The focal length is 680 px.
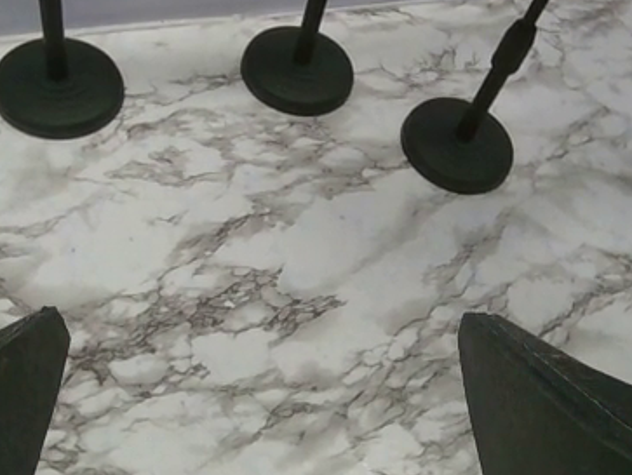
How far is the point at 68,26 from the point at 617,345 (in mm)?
572

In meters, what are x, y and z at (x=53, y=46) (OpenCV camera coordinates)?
(-0.213, -0.155, 0.545)

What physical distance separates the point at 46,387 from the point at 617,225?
0.624 metres

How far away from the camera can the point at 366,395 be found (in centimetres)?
50.5

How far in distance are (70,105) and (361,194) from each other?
260 mm

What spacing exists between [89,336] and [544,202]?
16.80 inches

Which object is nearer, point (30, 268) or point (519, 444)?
point (519, 444)

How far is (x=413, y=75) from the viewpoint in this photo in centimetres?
70.8

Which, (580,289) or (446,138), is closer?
(580,289)

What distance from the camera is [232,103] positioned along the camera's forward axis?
63.1 cm

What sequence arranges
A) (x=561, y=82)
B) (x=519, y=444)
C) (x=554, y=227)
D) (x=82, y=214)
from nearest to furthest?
(x=519, y=444) → (x=82, y=214) → (x=554, y=227) → (x=561, y=82)

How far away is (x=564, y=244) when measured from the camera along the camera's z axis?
2.067 ft

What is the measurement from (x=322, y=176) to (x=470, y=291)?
16.2cm

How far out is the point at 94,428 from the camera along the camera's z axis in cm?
44.7

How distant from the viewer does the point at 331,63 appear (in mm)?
666

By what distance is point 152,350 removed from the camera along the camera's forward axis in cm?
48.6

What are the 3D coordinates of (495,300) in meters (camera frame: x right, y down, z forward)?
(0.150, 0.053, 0.578)

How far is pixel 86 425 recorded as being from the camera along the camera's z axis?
44.7cm

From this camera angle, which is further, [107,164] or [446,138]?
[446,138]

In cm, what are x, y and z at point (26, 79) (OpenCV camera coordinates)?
(-24.5, -13.4, 57.0)

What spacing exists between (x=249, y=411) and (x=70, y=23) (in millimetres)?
407

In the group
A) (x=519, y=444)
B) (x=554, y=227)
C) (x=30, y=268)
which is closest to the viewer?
(x=519, y=444)

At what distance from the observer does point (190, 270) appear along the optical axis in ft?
1.733
